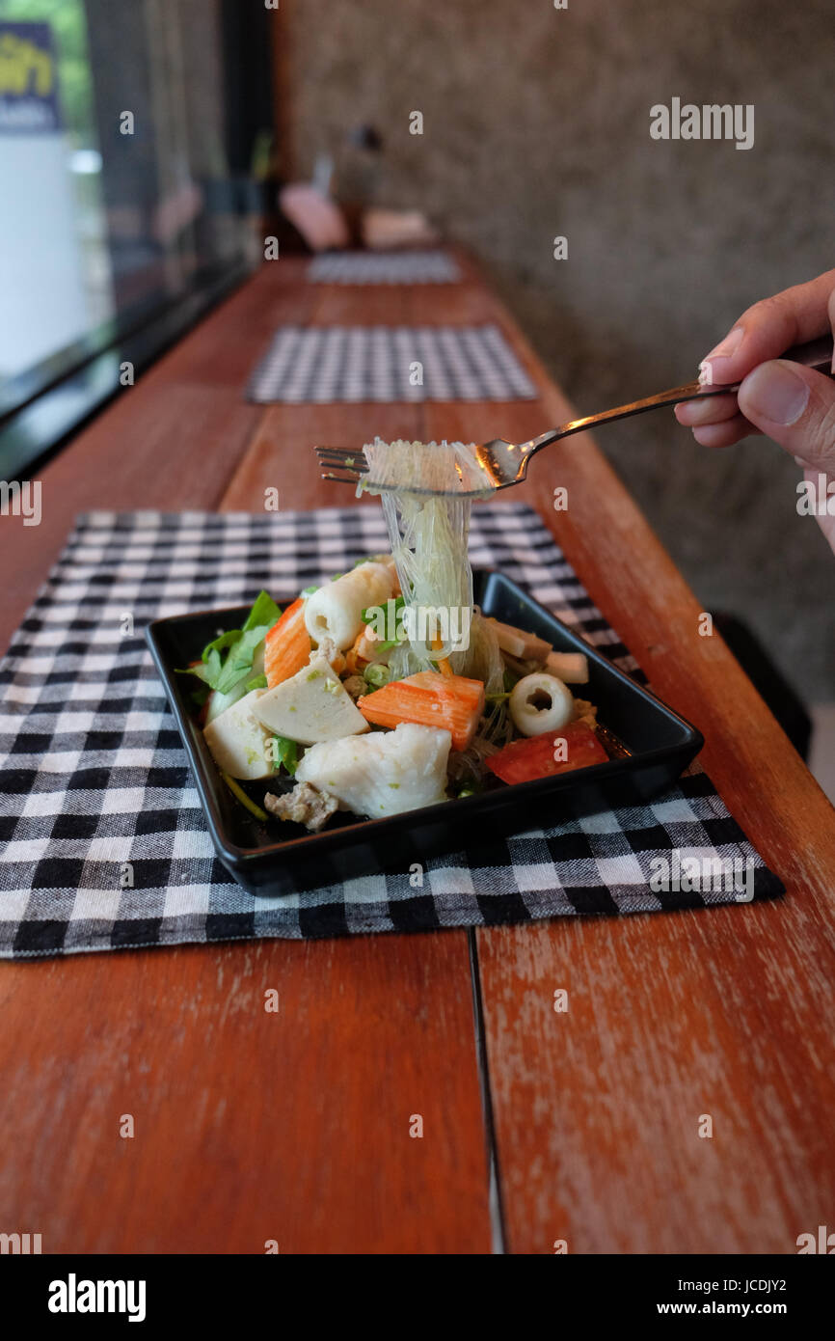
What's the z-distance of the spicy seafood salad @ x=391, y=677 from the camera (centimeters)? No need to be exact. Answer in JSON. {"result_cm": 57}
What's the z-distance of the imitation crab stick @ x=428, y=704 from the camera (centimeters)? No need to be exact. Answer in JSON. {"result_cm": 53}
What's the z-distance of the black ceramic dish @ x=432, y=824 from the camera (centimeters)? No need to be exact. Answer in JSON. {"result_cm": 48}
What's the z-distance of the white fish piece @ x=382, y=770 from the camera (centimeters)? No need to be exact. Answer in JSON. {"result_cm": 50}
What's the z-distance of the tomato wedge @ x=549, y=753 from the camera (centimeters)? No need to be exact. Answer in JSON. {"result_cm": 54}
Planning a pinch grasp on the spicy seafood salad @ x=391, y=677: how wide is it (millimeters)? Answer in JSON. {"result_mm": 168}
